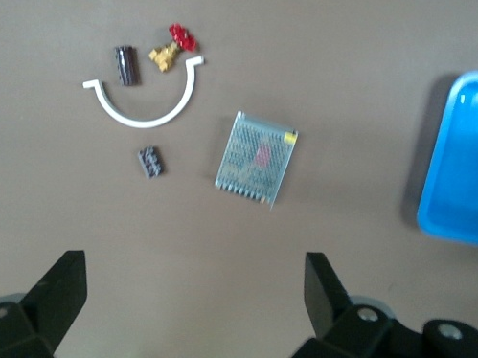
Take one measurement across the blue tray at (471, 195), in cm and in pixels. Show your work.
Physical size: about 27.0 cm
Opposite edges: (469, 73), (469, 242)
Apparent size = 242 - 73 = 169 px
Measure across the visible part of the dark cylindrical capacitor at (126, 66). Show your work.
Physical size: about 6.1 cm
Opposite edges: (124, 46), (129, 85)
Apparent size = sqrt((129 - 124)^2 + (85 - 46)^2) = 39 px
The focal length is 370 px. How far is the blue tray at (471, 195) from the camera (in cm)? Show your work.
Depth = focal length * physical size / apparent size = 370 * 27.0 / 169 = 59.1 cm
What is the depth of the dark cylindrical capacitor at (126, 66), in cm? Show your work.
Depth = focal length * physical size / apparent size = 370 * 6.1 / 39 = 57.9 cm
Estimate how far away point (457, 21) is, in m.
0.574
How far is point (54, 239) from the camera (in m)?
0.665
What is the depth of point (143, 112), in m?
0.623
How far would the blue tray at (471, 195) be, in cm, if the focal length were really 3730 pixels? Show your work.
Depth = focal length * physical size / apparent size = 3730 * 27.0 / 169 = 595.9 cm
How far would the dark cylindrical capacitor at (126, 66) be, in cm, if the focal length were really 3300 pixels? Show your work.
Depth = focal length * physical size / apparent size = 3300 * 6.1 / 39 = 516.2 cm
